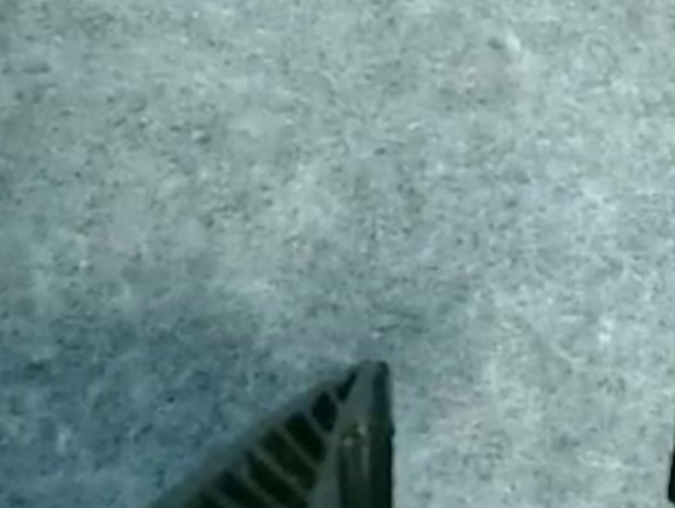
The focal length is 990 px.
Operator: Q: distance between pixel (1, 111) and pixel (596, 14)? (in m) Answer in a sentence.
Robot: Pixel (596, 14) lies at a distance from pixel (1, 111) of about 0.124 m.
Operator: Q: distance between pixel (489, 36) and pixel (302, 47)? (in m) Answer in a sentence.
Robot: Pixel (302, 47) lies at a distance from pixel (489, 36) of about 0.040 m.
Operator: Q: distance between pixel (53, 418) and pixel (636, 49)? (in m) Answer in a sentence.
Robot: Pixel (636, 49) lies at a distance from pixel (53, 418) of about 0.137 m.
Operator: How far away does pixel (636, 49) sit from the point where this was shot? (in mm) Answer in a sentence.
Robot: From where the picture was taken, pixel (636, 49) is about 209 mm away.
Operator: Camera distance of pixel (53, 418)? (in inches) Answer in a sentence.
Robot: From where the picture was taken, pixel (53, 418) is about 6.9 in away.
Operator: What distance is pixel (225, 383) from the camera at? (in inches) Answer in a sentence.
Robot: In this image, the depth of pixel (225, 383) is roughly 7.0 in.
